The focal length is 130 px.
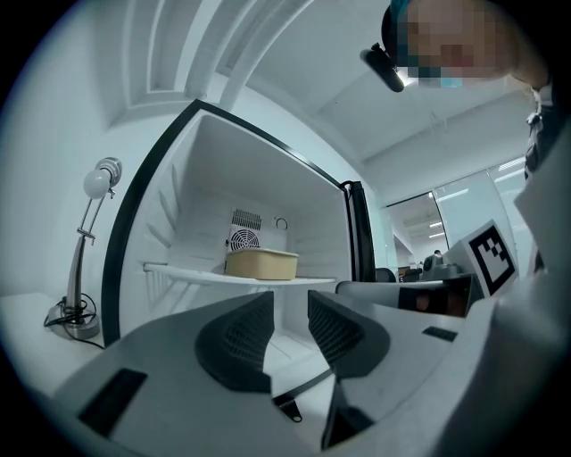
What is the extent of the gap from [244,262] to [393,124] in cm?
295.4

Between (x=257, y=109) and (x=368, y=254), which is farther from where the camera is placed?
(x=257, y=109)

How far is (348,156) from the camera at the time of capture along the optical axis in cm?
213.3

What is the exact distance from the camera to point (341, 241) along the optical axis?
326 millimetres

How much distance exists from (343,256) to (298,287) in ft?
0.55

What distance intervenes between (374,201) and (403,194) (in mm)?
752

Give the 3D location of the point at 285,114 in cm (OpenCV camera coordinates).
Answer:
(-1.8, -103.7, 102.4)

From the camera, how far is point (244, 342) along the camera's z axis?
0.07 metres

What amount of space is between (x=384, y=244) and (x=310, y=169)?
1.91 meters

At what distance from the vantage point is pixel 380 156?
7.551 feet

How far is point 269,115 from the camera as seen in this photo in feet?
2.87

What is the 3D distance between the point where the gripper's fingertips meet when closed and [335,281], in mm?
238

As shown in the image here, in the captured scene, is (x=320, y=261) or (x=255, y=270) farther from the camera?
(x=320, y=261)

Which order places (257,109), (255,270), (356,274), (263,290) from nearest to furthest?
1. (255,270)
2. (356,274)
3. (263,290)
4. (257,109)

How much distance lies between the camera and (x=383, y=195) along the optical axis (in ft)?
7.31

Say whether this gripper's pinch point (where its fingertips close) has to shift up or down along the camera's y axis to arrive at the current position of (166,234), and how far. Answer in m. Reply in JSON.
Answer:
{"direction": "up", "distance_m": 0.041}

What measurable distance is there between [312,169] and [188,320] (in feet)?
1.04

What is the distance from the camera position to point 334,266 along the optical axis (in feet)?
1.06

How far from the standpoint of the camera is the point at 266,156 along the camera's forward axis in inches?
9.87

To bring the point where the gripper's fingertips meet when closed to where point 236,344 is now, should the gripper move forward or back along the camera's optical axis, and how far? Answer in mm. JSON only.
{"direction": "back", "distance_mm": 45}

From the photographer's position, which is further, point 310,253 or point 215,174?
point 310,253

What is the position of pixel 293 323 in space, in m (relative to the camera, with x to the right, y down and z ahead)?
(0.018, 0.288, 0.352)

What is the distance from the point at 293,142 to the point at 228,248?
3.128 ft

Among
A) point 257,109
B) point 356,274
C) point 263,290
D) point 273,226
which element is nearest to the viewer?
point 356,274

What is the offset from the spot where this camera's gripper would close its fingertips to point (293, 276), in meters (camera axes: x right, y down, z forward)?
(0.002, 0.037, 0.130)

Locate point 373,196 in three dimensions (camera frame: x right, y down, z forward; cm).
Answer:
(137.4, -49.3, 192.8)

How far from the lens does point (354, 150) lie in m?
2.29
